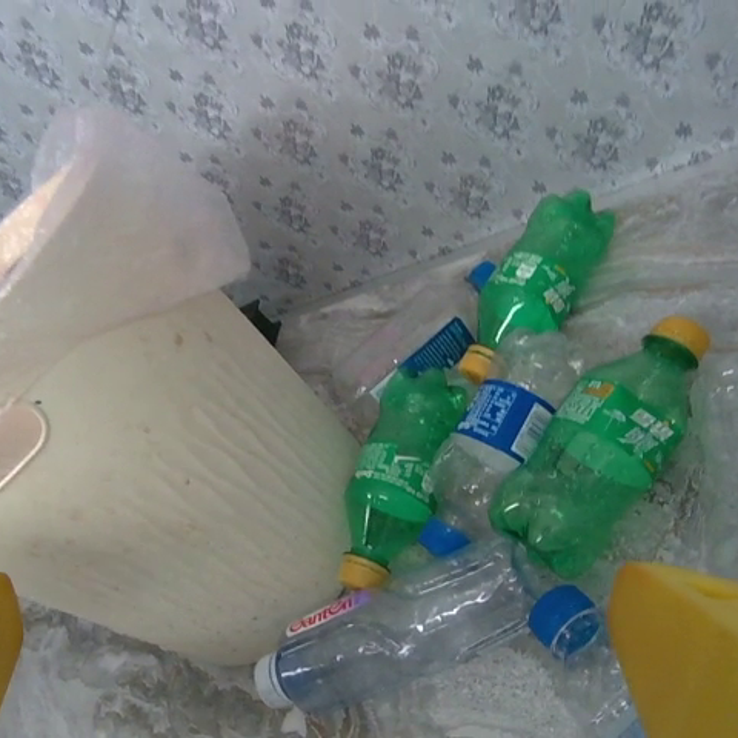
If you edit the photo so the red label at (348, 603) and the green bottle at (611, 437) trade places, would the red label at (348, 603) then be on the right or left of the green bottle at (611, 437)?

right

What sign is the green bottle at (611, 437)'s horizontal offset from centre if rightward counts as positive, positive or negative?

positive

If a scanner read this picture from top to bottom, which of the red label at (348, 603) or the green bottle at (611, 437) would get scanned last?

the red label

